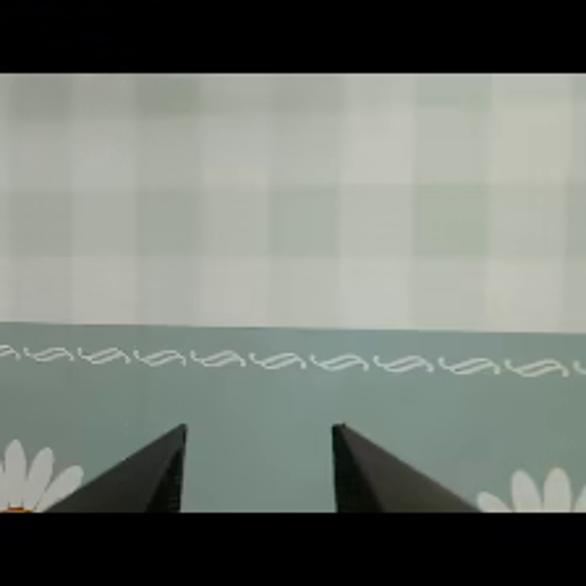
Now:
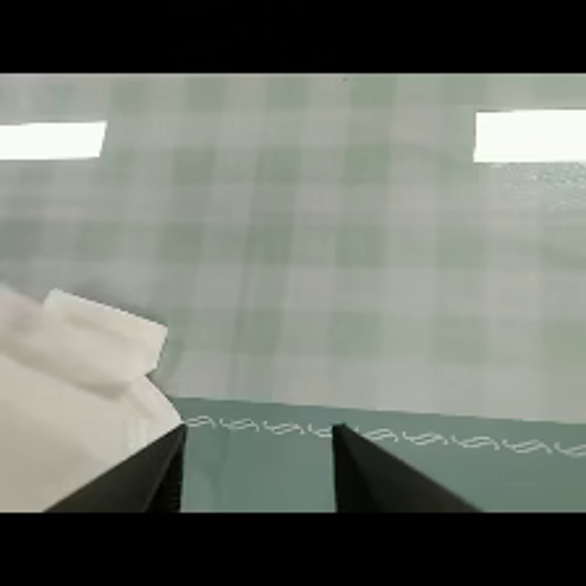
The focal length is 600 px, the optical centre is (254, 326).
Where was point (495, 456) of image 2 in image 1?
[496, 380]
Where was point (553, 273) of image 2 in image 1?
out of view
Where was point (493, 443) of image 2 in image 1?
[492, 366]
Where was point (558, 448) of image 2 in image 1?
[577, 368]
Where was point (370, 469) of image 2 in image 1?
on the gripper
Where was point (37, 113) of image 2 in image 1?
out of view
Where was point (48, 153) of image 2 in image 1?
out of view
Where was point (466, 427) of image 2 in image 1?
[458, 347]
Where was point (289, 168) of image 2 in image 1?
out of view
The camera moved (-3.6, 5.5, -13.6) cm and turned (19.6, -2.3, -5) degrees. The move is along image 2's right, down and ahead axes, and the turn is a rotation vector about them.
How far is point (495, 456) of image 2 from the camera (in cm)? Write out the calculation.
In image 1: (496, 380)
Lens distortion: small
Without the rotation = (496, 380) rotated by (-19.6, 2.3, 5) degrees = (536, 631)
Disparity in y = 631 - 456 = 175 px
Pixels from centre = 631 - 326 = 305 px
Depth = (focal length × move down - pixels from centre × move ahead) / disparity = (600 × 5.5 - 305 × (-13.6)) / 175 = (3300 - (-4148)) / 175 = 7448 / 175 = 42.6 cm
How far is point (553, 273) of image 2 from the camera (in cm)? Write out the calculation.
In image 1: out of view, so can't triangulate
Depth by eye ≈ 46.0 cm
